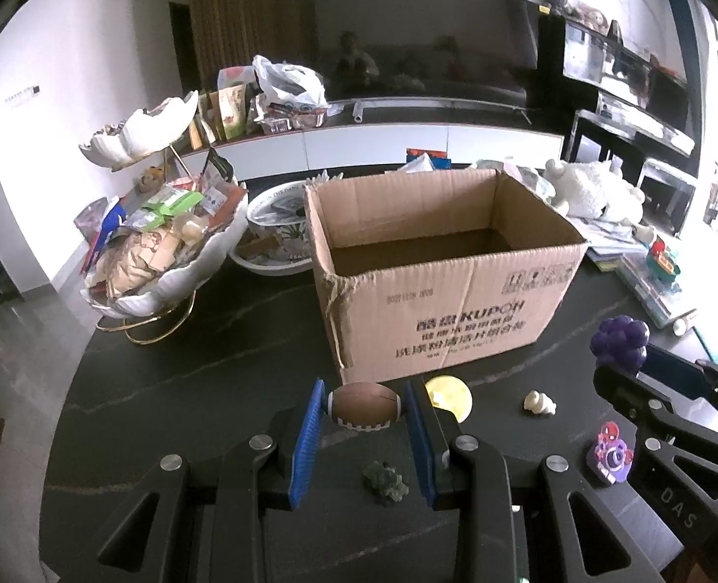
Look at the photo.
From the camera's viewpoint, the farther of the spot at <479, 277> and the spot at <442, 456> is the spot at <479, 277>.
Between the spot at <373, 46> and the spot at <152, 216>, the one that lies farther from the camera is the spot at <373, 46>.
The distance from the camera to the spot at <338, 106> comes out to 1.338 metres.
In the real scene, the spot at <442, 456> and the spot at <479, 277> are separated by 0.160 metres, point to point.
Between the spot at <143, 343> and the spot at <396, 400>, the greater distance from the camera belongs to the spot at <143, 343>.
